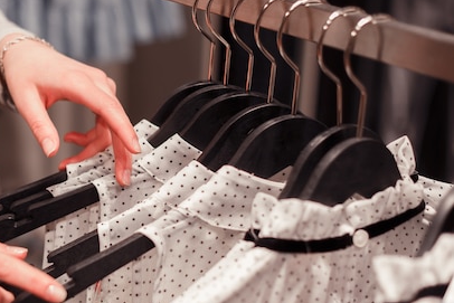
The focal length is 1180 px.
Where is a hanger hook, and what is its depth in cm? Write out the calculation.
Position in the image: (351, 70)
Edge pixels: (357, 135), (363, 17)
Size in the image = sqrt((363 - 357)**2 + (135 - 17)**2) = 118 px
Actual size ~ 8.6 cm
Distance = focal length * actual size / size in the image = 1180 * 8.6 / 118 = 86.0 cm
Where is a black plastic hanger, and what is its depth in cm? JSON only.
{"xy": [160, 117], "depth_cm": 105.6}
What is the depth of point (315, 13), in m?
0.901
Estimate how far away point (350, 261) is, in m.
0.906
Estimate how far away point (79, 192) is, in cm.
101.5
